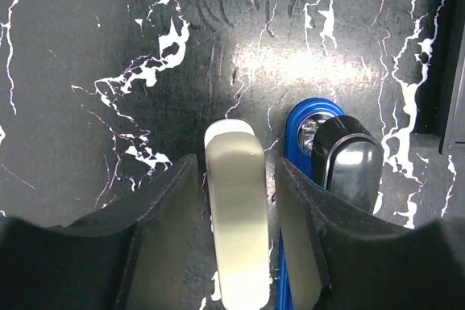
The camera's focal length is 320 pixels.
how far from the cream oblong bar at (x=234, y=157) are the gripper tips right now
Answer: About 6 millimeters
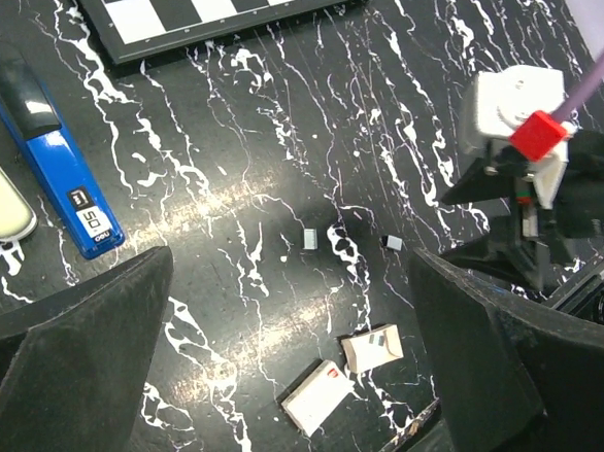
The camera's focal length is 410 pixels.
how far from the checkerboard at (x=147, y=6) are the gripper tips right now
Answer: About 291 millimeters
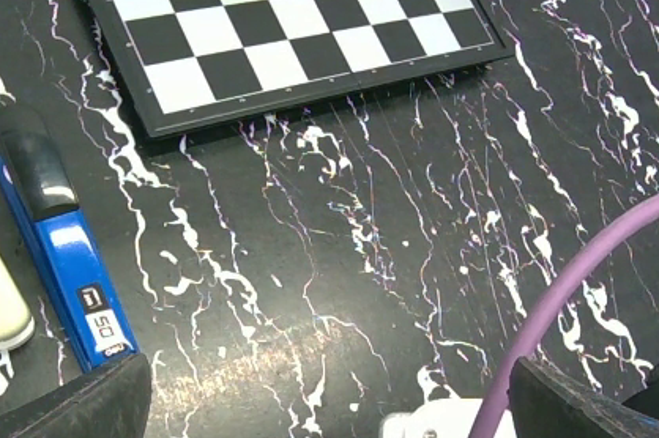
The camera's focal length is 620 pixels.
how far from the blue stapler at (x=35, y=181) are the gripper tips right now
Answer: About 239 millimeters
